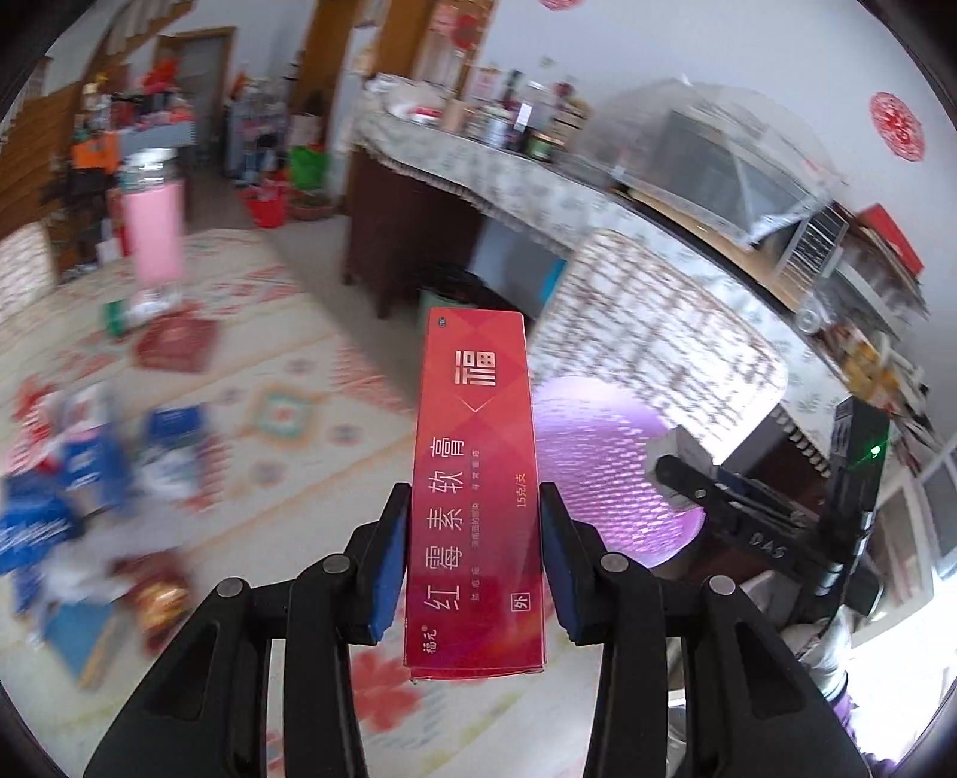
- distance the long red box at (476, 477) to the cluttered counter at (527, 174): 98.5 centimeters.
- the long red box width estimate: 3.9 centimeters.
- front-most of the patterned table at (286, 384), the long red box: The long red box.
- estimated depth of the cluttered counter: 85.8 centimeters.
